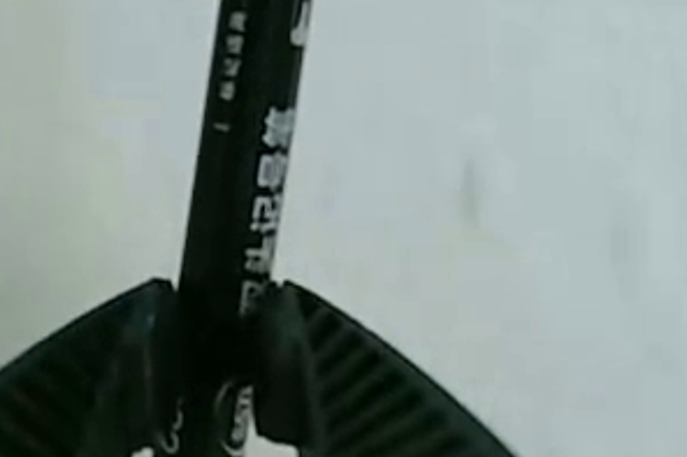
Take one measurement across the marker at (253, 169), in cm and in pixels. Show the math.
True span ≈ 1.1 cm
Endpoints: (197, 161), (287, 174)
Apparent span = √((287 - 197)² + (174 - 161)²) = 91 px
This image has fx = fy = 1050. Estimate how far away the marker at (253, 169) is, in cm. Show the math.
Distance = focal length × true span / apparent span = 1050 × 1.1 / 91 = 12.7 cm
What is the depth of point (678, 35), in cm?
23.1
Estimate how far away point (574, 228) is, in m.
0.23
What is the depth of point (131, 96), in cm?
25.4
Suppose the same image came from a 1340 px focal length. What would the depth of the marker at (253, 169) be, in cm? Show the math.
Distance = focal length × true span / apparent span = 1340 × 1.1 / 91 = 16.2 cm
